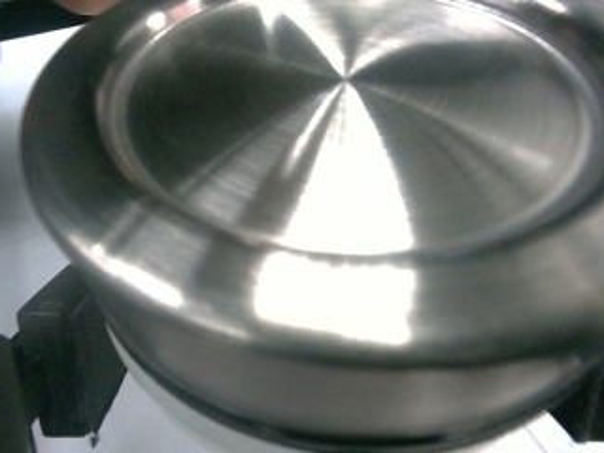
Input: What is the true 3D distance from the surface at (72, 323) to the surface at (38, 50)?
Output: Approx. 38.8 cm.
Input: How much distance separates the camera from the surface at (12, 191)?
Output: Approx. 24.4 cm.
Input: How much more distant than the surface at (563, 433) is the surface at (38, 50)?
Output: Approx. 18.8 cm.
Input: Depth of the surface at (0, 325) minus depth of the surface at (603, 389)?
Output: Approx. 11.0 cm.
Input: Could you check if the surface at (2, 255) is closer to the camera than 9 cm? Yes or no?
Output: No.
